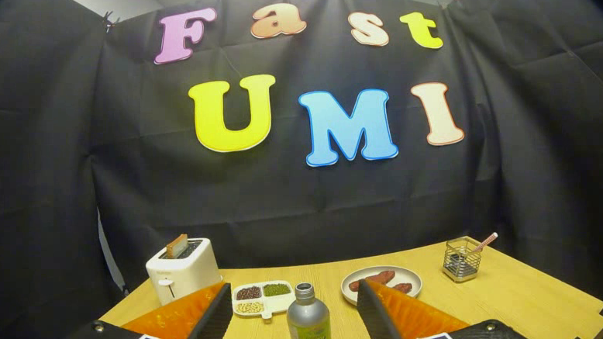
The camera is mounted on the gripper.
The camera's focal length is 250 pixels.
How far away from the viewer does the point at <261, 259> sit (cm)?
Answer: around 82.5 cm
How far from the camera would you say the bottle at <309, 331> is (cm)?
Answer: around 26.8 cm
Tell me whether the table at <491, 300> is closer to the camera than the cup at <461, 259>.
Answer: yes
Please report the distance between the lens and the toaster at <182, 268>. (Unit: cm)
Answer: around 45.1 cm
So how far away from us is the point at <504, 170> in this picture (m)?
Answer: around 0.834 m
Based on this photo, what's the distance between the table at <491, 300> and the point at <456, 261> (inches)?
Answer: around 7.7 in
